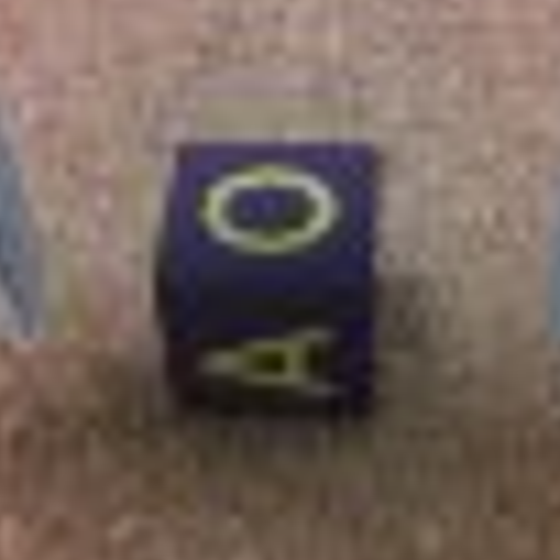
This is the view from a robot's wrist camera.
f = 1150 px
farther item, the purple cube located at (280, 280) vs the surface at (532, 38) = the surface at (532, 38)
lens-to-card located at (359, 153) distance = not found
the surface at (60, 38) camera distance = 26.5 centimeters
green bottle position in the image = not in frame
